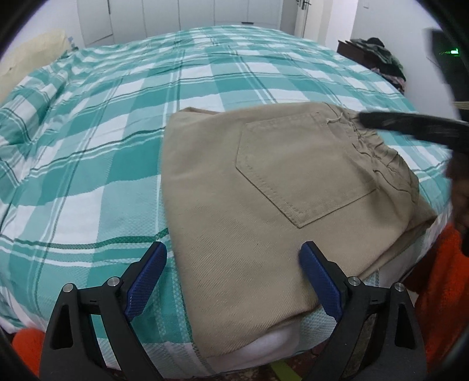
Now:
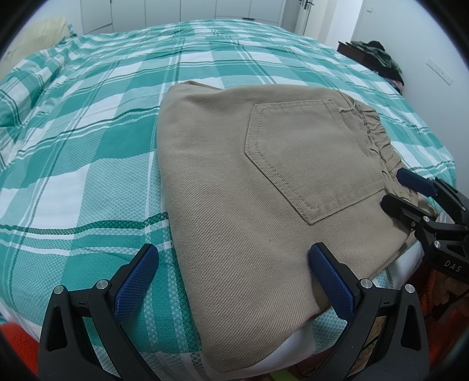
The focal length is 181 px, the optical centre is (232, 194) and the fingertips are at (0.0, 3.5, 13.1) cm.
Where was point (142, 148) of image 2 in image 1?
[150, 170]
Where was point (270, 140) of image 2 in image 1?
[259, 154]
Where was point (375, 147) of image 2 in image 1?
[366, 149]
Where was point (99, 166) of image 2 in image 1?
[112, 188]
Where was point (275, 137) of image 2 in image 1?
[263, 151]
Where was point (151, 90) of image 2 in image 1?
[154, 111]
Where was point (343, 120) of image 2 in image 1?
[331, 130]
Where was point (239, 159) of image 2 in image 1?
[231, 173]
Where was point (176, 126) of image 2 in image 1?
[176, 152]
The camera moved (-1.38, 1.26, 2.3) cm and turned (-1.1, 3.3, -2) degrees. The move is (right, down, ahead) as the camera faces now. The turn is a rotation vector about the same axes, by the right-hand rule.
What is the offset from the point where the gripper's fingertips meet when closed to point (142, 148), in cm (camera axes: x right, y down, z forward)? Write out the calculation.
Same point in image 1: (150, 170)
Lens distortion: too large to triangulate
Depth ~ 16.6 cm
Right of the camera ~ -9.3 cm
Down from the camera ~ -4.7 cm
Offset = (right, down, depth) - fingertips = (-9.3, -4.7, 16.6) - (0.0, 3.5, 13.1) = (-9.3, -8.2, 3.5) cm
Between the fingers? no
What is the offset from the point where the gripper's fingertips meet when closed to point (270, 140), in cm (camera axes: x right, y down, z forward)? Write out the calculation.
Same point in image 1: (259, 154)
Lens distortion: small
Without the rotation = (259, 154) rotated by (1.1, -3.3, 2) degrees = (250, 151)
Disparity in x = 250 - 270 = -20 px
Pixels from centre = 250 - 232 = 18 px
Depth = (focal length * move right - pixels from centre * move ahead) / disparity = (181 * (-1.38) - 18 * 2.3) / (-20) = (-249.78 - 41.4) / (-20) = -291.18 / (-20) = 14.6 cm
Right of the camera ~ 3.2 cm
Down from the camera ~ -4.5 cm
Offset = (right, down, depth) - fingertips = (3.2, -4.5, 14.6) - (0.0, 3.5, 13.1) = (3.2, -8.0, 1.5) cm
Between the fingers? no
